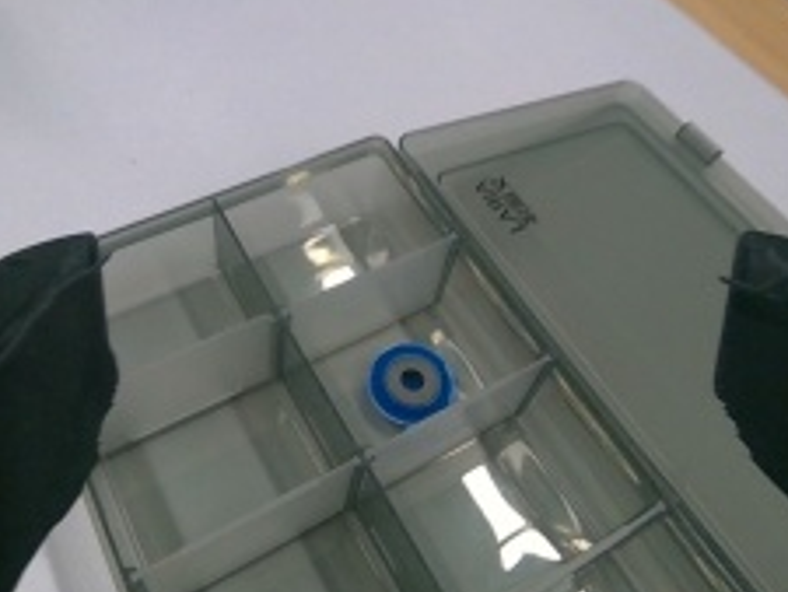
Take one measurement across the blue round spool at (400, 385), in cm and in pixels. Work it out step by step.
Physical size ≈ 2.8 cm
Endpoints: (372, 400), (444, 364)
Size in the image = √((444 − 372)² + (400 − 364)²) = 80 px
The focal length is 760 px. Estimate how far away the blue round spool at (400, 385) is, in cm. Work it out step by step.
Depth = focal length × physical size / size in the image = 760 × 2.8 / 80 = 26.6 cm
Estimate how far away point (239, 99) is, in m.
0.334
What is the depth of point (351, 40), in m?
0.365
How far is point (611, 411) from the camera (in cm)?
22.6
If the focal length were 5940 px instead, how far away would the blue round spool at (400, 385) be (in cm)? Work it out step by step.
Depth = focal length × physical size / size in the image = 5940 × 2.8 / 80 = 207.9 cm
